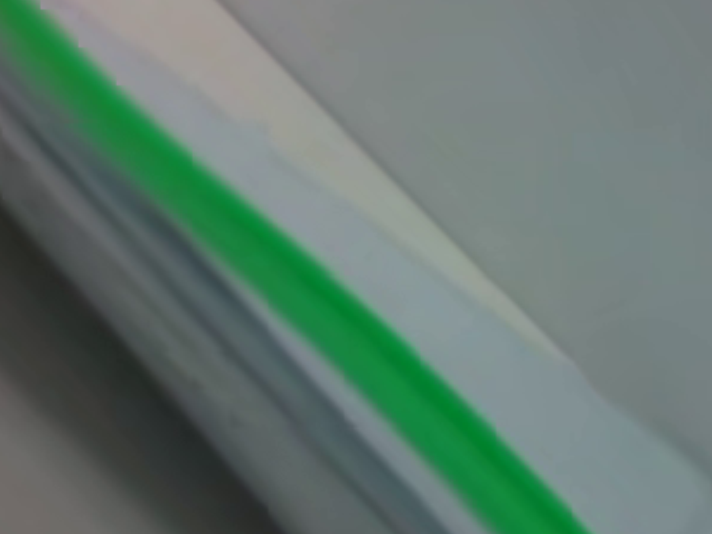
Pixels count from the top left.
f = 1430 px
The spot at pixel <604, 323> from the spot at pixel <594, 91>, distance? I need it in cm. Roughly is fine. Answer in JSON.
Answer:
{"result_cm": 7}
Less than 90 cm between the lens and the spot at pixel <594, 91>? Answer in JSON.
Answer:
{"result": true}
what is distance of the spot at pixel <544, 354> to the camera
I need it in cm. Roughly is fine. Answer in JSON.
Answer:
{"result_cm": 44}
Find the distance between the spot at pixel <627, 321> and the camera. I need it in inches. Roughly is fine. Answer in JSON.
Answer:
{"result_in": 17}
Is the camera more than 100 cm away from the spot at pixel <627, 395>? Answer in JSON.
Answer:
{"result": false}
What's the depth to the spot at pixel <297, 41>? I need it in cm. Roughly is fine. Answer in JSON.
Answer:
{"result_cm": 50}
